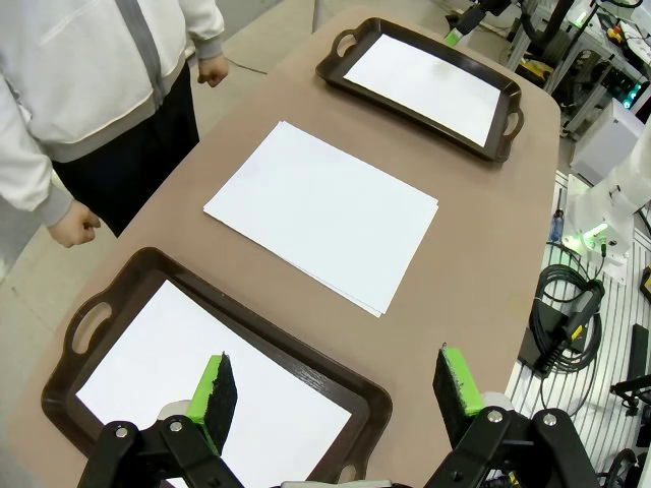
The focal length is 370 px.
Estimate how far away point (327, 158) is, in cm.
58.0
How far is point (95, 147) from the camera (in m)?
0.53
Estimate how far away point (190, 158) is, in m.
0.55
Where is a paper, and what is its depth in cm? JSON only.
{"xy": [403, 73], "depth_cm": 68.6}
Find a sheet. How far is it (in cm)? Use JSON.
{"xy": [340, 219], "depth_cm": 53.5}
